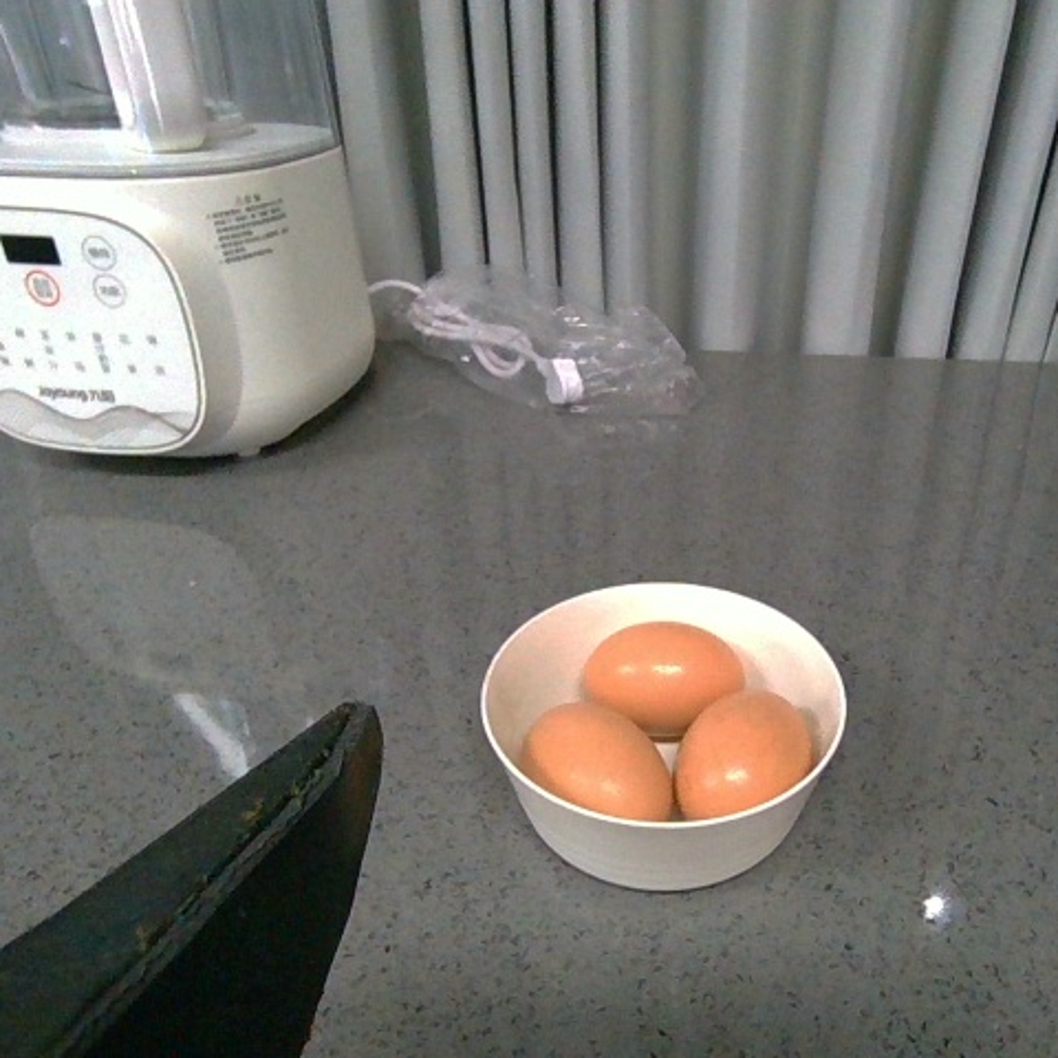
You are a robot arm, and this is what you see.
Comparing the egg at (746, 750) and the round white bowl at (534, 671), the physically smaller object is the egg.
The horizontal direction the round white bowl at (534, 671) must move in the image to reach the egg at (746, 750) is right.
